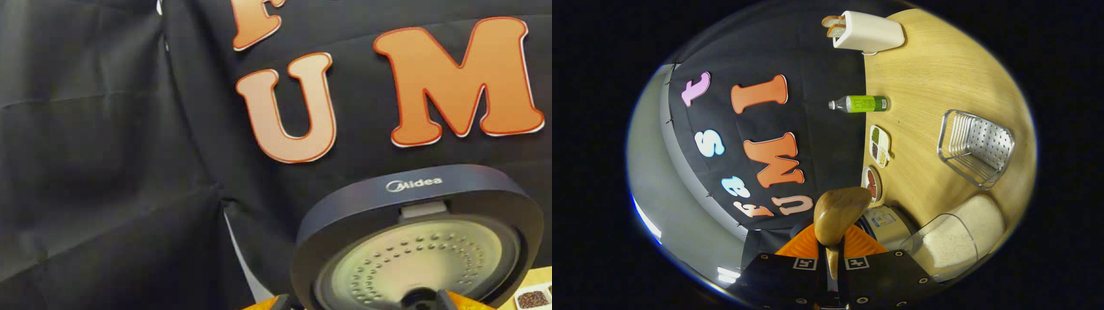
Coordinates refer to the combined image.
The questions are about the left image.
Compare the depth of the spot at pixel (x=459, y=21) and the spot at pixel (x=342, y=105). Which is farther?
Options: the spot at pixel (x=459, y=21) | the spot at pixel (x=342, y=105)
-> the spot at pixel (x=342, y=105)
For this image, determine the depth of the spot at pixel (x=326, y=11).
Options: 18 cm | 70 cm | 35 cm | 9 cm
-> 70 cm
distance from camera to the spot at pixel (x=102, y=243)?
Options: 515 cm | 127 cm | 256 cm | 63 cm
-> 63 cm
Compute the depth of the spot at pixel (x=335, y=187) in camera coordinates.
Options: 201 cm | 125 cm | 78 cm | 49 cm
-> 78 cm
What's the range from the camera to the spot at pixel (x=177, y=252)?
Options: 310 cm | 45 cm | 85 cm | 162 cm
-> 85 cm
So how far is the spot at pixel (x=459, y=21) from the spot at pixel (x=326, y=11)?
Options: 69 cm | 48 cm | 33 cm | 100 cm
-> 33 cm
